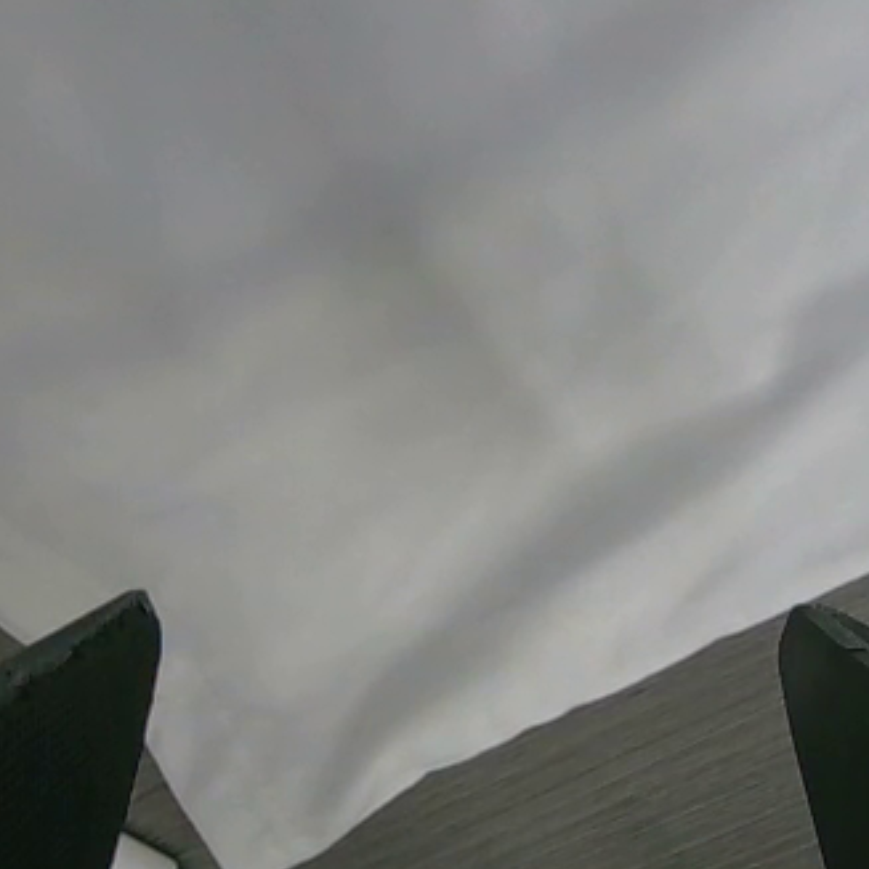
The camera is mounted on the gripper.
Forward distance along the gripper's pointing direction, fingertips to the cloth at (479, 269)?
A. 57 mm
B. 113 mm
C. 80 mm
A
